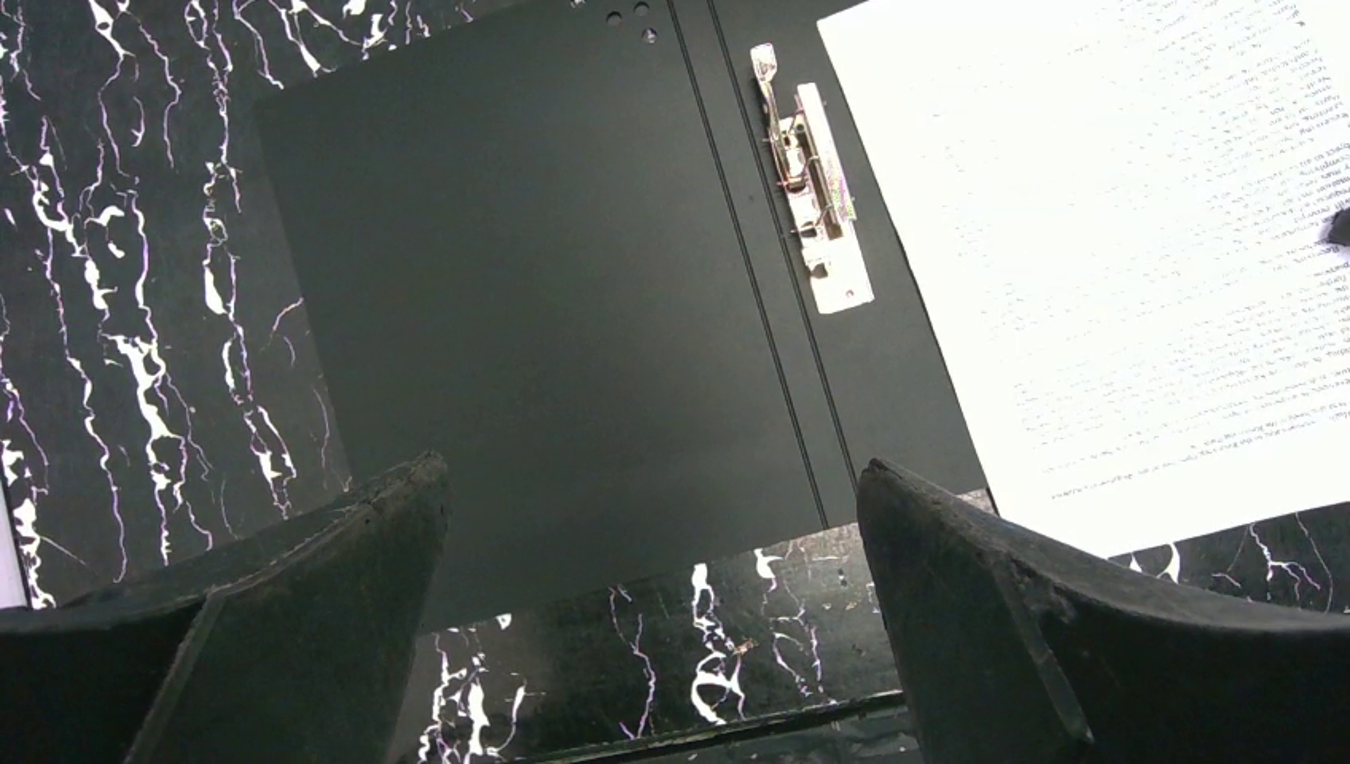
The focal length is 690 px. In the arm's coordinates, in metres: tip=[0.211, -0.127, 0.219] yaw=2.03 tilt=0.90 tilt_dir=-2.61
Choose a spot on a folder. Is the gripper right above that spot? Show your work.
Folder: at (543, 287)
Where the gripper would land: (692, 433)
Error right in the image ≈ -0.077 m
Error up in the image ≈ 0.076 m
Image right, in the arm's axes = (cos(yaw), sin(yaw)) = (cos(2.03), sin(2.03)) = (-0.443, 0.896)
Image up, in the arm's axes = (-sin(yaw), cos(yaw)) = (-0.896, -0.443)
Move = error right × image right + error up × image up = -0.077 × (-0.443, 0.896) + 0.076 × (-0.896, -0.443) = (-0.034, -0.103) m
New position = tip + move = (0.211, -0.127) + (-0.034, -0.103) = (0.177, -0.230) m
Distance to move = √((-0.034)² + (-0.103)²) = 0.108 m
Lined up (within 0.02 m)? 0.108 ≥ 0.02, so no
